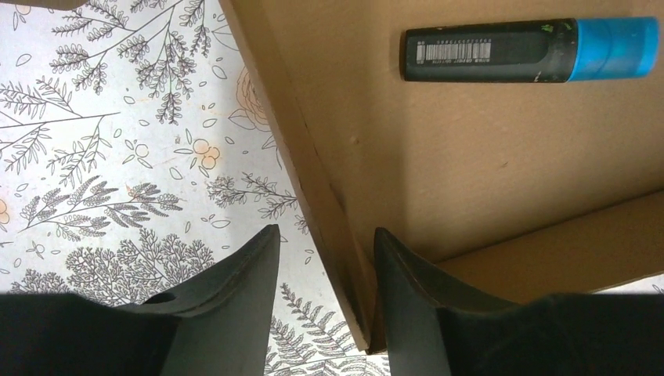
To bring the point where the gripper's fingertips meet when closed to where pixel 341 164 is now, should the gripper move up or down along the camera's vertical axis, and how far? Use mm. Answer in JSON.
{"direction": "up", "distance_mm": 33}

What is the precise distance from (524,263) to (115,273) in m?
0.233

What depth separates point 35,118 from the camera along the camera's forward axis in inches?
7.85

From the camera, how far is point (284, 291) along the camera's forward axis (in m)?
0.195

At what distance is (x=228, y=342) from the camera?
0.076 m

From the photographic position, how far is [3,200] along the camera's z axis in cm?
21.0

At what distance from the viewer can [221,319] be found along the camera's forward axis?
0.072 metres

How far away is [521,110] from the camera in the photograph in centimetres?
16.6

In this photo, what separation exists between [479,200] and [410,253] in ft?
0.267

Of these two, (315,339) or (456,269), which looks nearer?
(456,269)

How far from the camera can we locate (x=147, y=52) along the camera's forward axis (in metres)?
0.186

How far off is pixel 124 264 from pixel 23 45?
14.0 cm

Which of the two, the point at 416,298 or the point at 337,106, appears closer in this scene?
the point at 416,298

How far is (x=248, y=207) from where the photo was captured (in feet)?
0.627

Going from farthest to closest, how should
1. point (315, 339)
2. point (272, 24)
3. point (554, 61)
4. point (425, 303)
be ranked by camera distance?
1. point (315, 339)
2. point (272, 24)
3. point (554, 61)
4. point (425, 303)

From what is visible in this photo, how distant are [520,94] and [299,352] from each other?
0.609 feet

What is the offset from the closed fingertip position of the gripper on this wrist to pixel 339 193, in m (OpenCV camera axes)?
(0.005, -0.018, 0.032)

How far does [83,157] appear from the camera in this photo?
199mm

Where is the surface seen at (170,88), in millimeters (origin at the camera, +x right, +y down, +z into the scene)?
(-91, -57, 187)

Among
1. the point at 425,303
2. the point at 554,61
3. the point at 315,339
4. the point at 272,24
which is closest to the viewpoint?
the point at 425,303

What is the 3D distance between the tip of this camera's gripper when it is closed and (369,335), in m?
0.049

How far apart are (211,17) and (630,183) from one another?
23.2 centimetres

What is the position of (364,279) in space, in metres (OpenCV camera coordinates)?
(0.016, 0.046, 0.176)

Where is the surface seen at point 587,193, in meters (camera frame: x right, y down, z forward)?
(0.128, 0.001, 0.168)

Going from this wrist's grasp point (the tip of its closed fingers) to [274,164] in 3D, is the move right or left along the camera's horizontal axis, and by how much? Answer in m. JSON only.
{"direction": "left", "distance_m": 0.030}

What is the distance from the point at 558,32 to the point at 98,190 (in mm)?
256
